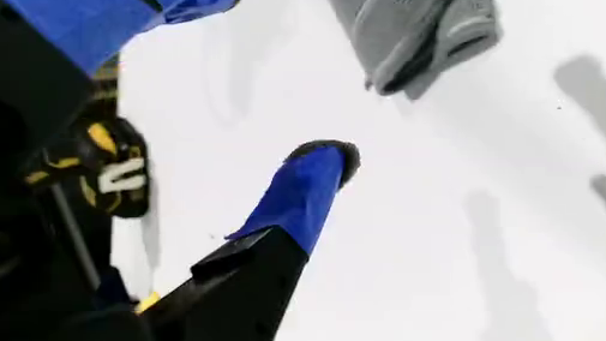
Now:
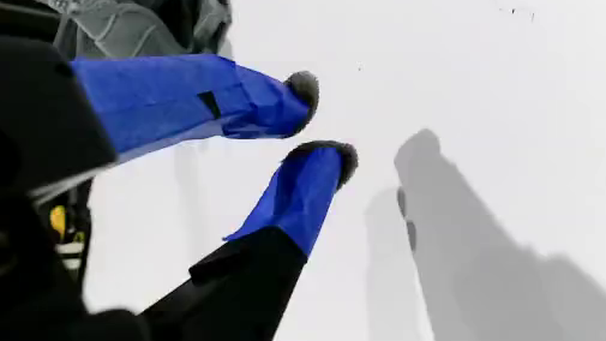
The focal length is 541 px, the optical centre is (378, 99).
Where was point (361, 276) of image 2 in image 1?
out of view
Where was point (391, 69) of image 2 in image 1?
out of view
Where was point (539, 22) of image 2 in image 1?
out of view
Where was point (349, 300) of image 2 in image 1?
out of view
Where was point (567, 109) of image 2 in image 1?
out of view
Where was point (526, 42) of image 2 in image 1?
out of view
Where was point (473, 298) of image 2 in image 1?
out of view
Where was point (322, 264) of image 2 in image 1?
out of view
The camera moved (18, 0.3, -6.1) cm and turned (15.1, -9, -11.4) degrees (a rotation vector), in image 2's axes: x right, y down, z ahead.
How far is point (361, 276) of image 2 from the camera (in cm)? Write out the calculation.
Match in image 1: out of view, so can't triangulate
Depth by eye ≈ 17.0 cm
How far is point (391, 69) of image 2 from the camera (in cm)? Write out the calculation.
Match in image 1: out of view, so can't triangulate
Depth by eye ≈ 17.1 cm
